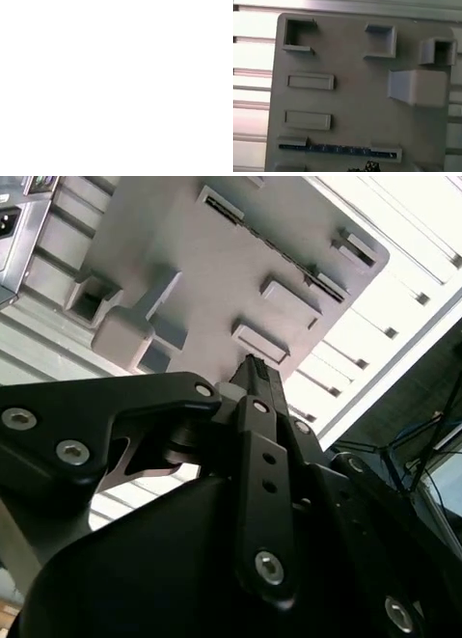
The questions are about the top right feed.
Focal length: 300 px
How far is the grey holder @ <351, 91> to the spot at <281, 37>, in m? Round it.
0.11 m
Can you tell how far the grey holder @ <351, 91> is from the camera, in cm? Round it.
37 cm
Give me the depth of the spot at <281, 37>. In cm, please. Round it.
32 cm
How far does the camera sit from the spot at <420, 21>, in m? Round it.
0.37 m
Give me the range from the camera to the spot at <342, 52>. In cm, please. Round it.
36 cm
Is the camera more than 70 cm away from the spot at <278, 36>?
no
